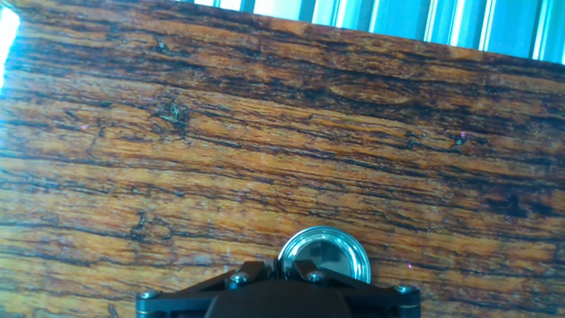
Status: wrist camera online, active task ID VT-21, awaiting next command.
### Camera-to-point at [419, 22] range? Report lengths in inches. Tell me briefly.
The camera is 10.9 in from the point at [419, 22].

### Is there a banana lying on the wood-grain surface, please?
No, there isn't.

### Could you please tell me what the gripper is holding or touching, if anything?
The gripper's fingers are at a round, shiny metallic object, though it isn't clear whether they are gripping it.

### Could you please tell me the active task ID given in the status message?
VT-21

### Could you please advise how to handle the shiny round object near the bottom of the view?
Grip it gently by its rim so that it doesn't slip or get scratched.

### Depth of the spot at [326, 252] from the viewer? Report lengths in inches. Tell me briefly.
I'd say 9.7 in.

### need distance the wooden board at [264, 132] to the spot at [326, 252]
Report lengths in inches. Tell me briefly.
I get 3.5 in.

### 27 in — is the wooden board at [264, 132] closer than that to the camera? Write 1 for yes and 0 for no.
1

